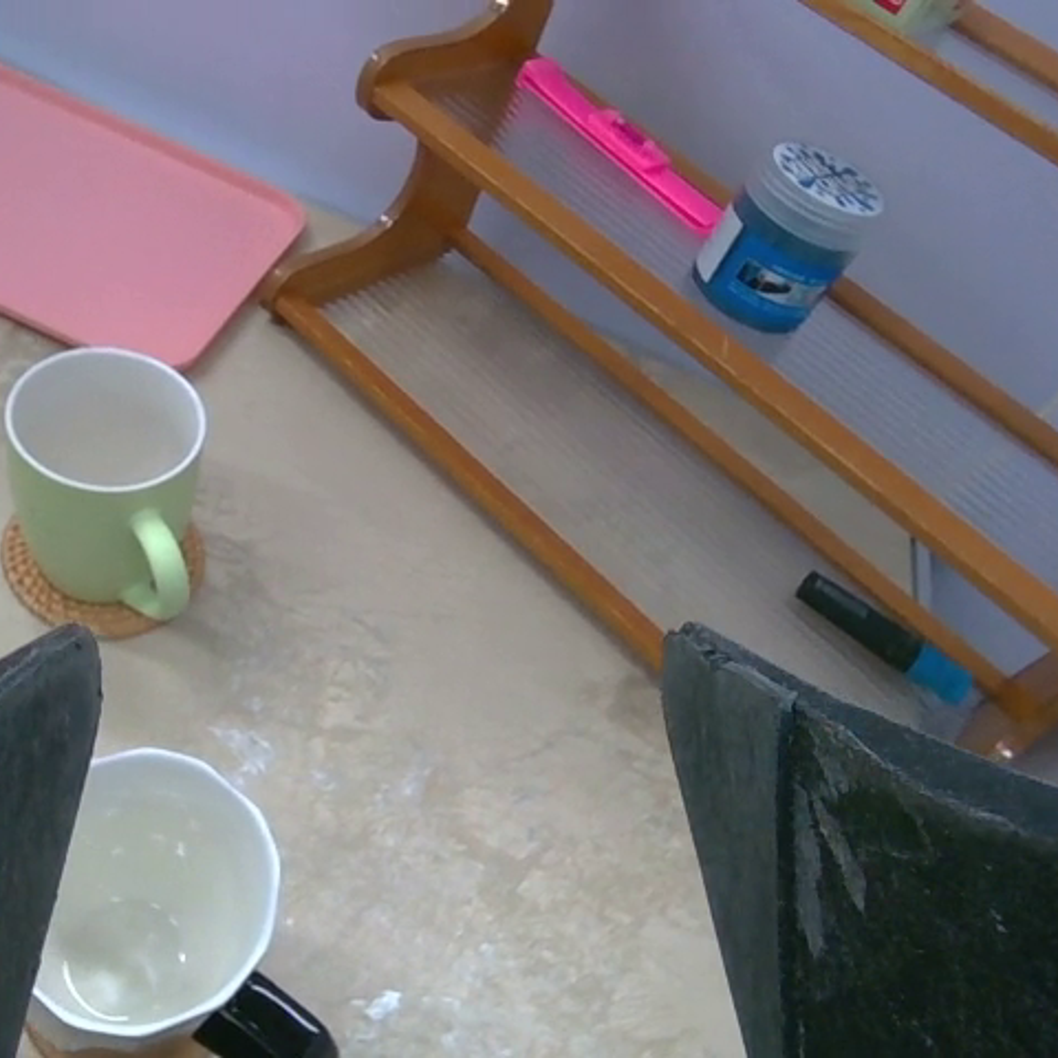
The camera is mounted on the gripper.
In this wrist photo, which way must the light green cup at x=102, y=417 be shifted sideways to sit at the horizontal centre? right
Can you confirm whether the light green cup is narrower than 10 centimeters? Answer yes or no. yes
